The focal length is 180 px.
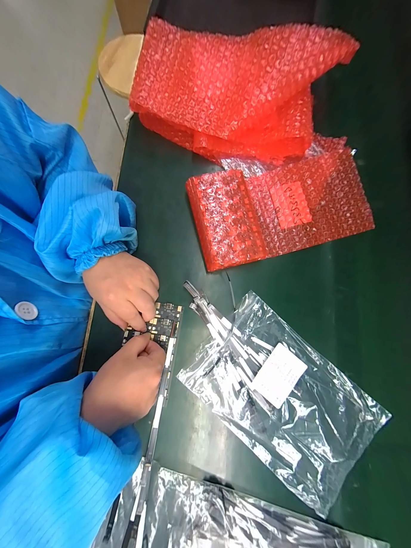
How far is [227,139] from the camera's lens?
28.3 centimetres

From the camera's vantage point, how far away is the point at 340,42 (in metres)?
0.233

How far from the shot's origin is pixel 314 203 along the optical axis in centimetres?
28.8

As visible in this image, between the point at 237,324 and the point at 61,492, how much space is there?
0.696 ft

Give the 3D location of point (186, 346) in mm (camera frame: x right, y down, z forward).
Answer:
(-29, 108, 266)

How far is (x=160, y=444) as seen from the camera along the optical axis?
230mm

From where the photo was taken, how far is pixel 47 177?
0.205 meters

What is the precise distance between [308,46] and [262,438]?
51.6cm

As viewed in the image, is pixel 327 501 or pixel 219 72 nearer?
pixel 327 501

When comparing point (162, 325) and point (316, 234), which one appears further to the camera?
point (316, 234)

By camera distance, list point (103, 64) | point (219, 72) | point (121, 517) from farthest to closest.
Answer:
point (103, 64) > point (219, 72) > point (121, 517)

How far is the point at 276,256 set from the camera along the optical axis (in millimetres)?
280

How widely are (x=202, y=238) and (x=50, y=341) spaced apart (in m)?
0.215

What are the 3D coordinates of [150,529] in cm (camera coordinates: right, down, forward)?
(-6.2, 29.1, 20.3)

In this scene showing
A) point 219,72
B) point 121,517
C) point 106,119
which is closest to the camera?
point 121,517

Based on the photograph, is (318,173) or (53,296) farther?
(318,173)

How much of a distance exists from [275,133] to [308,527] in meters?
0.536

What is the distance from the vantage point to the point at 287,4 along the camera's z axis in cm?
40.5

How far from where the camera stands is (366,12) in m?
0.519

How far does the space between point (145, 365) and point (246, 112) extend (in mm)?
368

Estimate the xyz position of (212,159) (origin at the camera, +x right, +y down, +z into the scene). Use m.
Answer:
(0.011, -0.194, 0.303)

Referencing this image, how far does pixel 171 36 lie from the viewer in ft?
0.908

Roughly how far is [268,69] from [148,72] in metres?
0.179
